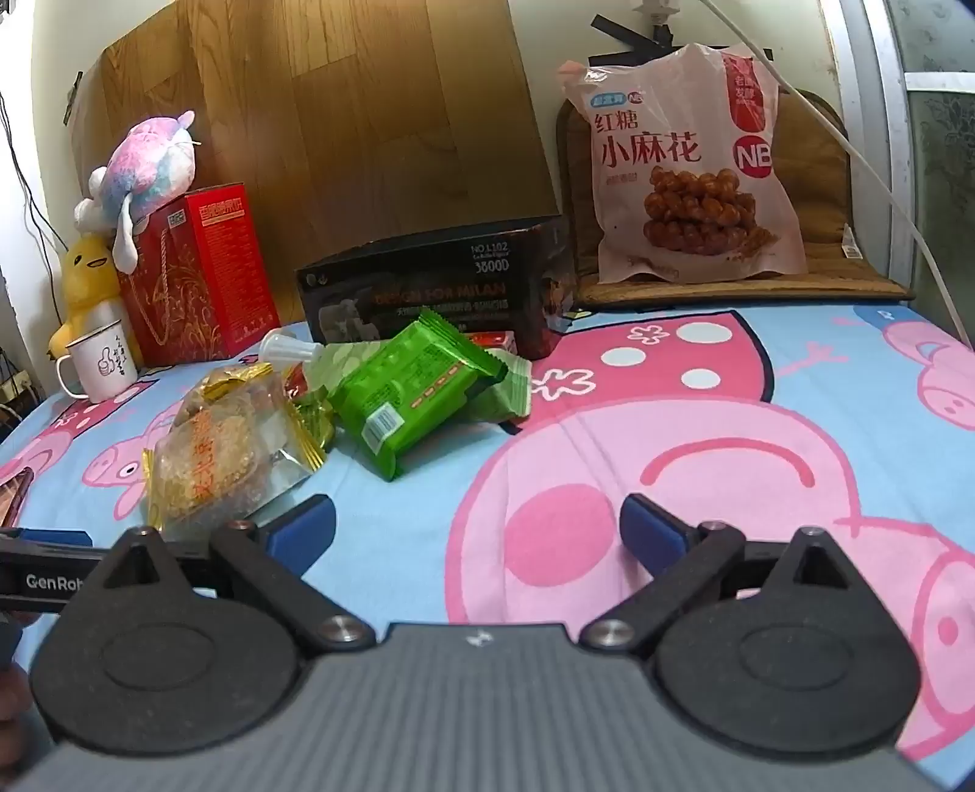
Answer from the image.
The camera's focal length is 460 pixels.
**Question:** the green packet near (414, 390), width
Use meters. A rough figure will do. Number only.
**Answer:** 0.08

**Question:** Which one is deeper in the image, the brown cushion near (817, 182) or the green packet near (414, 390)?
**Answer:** brown cushion

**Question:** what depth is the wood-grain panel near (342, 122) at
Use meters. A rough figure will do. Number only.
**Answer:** 0.44

